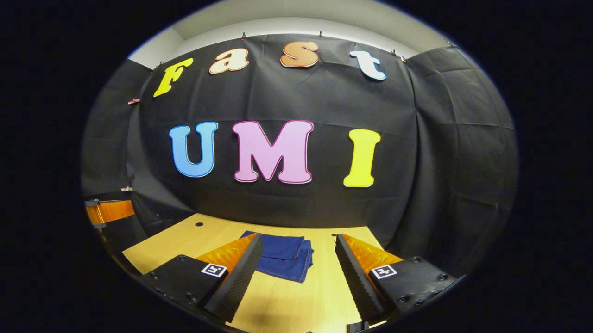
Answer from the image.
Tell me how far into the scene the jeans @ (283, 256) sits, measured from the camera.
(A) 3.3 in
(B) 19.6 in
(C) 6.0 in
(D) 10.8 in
(B) 19.6 in
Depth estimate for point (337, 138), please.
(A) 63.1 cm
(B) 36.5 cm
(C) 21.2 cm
(A) 63.1 cm
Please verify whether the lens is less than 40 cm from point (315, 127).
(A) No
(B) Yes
(A) No
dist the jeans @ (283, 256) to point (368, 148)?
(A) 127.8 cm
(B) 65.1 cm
(B) 65.1 cm
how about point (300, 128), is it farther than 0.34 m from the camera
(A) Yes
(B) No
(A) Yes
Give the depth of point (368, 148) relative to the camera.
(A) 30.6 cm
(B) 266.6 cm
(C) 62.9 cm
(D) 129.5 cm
(C) 62.9 cm
